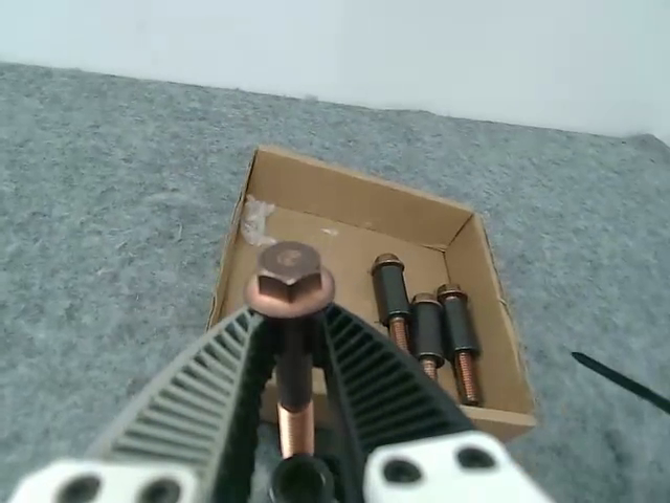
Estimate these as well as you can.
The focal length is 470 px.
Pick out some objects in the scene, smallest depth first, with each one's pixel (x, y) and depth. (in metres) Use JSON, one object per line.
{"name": "clear plastic scrap", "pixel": [255, 214], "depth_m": 0.289}
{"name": "cardboard box", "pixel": [352, 218], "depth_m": 0.325}

